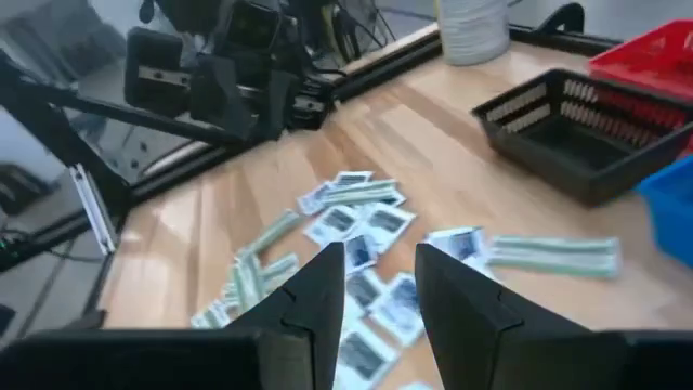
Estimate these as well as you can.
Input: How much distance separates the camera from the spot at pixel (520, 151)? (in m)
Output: 0.334 m
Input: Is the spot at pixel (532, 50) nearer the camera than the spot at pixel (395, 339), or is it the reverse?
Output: the spot at pixel (395, 339)
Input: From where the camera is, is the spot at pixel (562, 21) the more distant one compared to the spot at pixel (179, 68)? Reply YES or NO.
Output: YES
